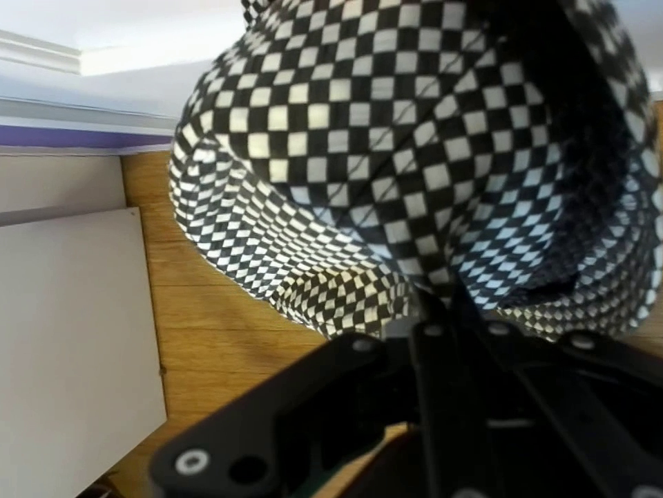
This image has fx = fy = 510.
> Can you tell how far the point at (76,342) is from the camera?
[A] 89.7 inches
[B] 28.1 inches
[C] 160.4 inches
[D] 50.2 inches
D
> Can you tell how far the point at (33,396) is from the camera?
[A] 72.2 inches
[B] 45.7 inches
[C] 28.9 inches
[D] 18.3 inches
B
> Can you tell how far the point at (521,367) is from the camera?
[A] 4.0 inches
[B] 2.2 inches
A
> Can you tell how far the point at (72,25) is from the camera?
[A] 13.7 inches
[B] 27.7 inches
A
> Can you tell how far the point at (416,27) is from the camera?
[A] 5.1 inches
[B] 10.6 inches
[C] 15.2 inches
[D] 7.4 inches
A
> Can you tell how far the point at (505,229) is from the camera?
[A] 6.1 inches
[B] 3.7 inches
A
